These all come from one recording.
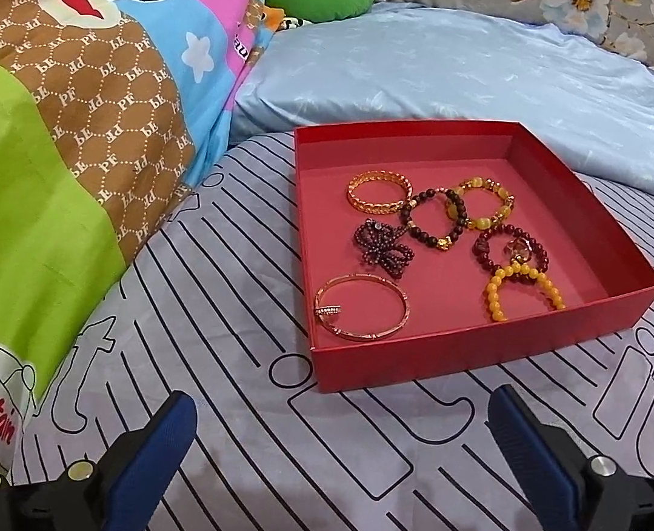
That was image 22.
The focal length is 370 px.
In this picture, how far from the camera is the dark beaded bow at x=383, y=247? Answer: The depth is 269 mm.
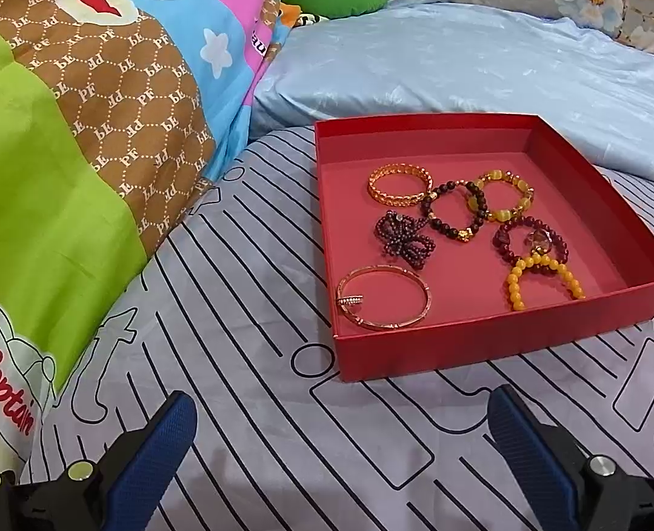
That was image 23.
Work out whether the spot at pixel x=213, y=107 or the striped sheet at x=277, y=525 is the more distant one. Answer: The more distant is the spot at pixel x=213, y=107.
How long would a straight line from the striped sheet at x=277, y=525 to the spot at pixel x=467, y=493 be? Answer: Best guess: 98 mm.
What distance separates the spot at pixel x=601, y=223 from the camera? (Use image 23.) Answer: It's roughly 253 mm from the lens.
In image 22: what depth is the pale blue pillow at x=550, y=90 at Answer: Depth: 469 mm.
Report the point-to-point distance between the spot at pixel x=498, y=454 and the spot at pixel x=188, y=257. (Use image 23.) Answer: Around 261 mm, point to point.
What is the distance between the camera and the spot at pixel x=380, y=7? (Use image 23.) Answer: About 841 mm.
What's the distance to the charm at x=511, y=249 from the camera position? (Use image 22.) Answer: Maybe 269 mm.
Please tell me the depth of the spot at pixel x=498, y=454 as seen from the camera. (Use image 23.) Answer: Roughly 165 mm.
